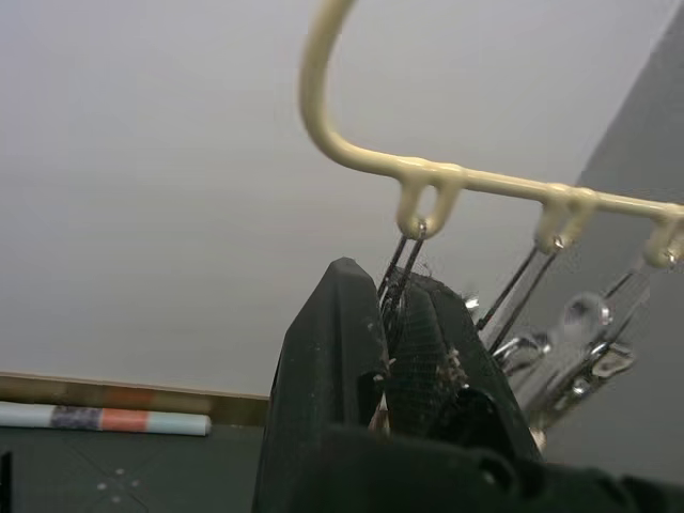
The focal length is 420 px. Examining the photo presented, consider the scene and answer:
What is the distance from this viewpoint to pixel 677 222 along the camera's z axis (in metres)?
0.13

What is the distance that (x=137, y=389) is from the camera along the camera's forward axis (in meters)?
0.79

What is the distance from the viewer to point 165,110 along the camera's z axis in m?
0.55

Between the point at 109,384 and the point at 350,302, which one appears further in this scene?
the point at 109,384

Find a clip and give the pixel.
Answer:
(413, 254)

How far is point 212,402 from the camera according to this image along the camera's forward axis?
84.3 cm

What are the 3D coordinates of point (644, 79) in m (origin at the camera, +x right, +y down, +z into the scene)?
(0.480, -0.276, 0.653)

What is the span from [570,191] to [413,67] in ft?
1.71

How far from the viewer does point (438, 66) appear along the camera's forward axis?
0.59m

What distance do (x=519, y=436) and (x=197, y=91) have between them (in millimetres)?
583

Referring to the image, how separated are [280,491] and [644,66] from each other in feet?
2.75

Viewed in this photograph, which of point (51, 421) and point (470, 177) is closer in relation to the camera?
point (470, 177)

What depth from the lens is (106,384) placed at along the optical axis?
77.1 cm

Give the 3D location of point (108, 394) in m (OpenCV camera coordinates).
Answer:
(-0.436, 0.263, 0.786)

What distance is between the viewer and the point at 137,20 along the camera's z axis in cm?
50.1

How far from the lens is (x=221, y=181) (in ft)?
2.02

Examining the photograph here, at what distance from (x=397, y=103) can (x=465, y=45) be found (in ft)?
0.39

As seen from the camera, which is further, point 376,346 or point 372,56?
point 372,56
